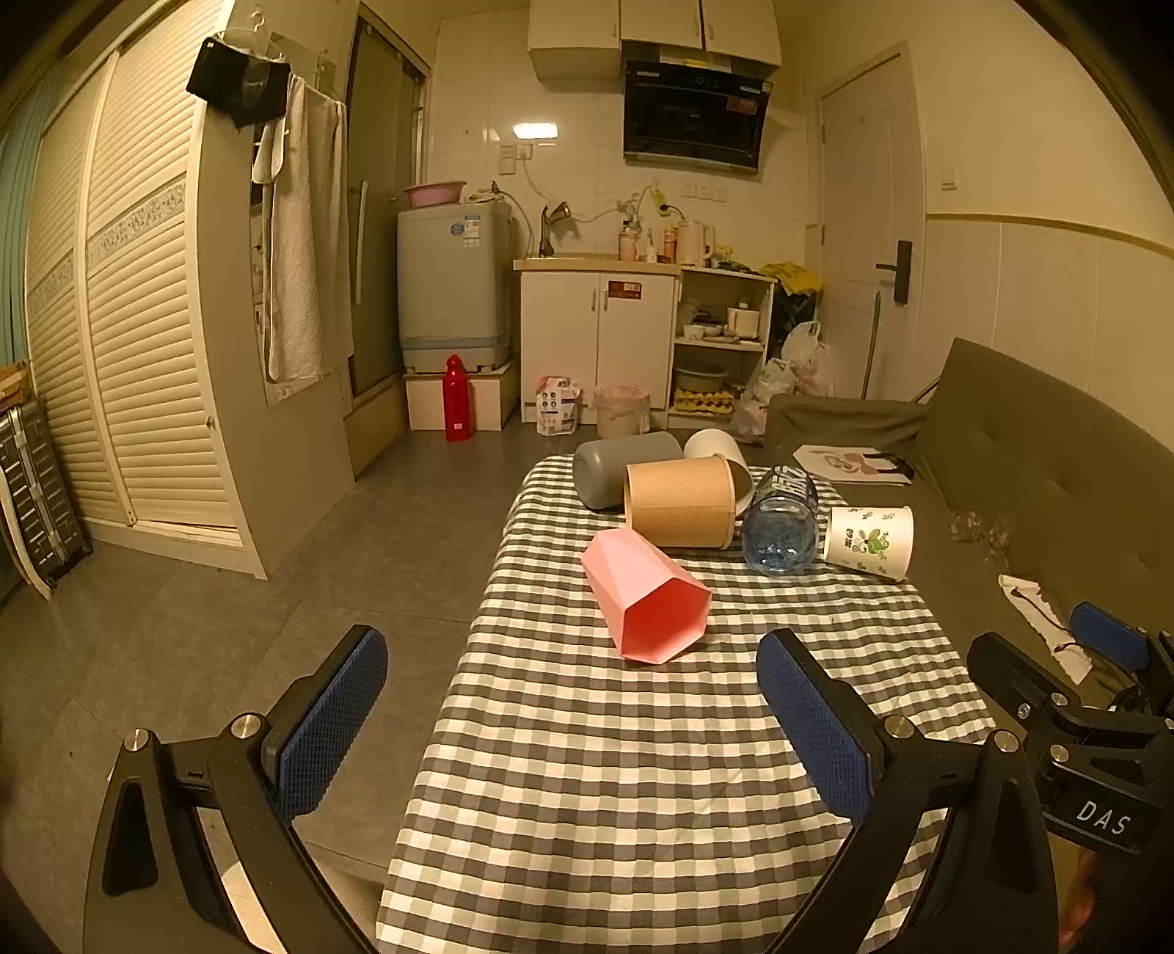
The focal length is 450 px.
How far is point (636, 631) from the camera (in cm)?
27.2
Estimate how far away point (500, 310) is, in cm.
190.9
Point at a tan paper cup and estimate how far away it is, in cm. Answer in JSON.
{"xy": [866, 538], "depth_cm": 34.1}
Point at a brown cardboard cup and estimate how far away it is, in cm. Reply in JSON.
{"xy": [674, 501], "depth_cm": 36.4}
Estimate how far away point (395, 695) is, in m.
0.816
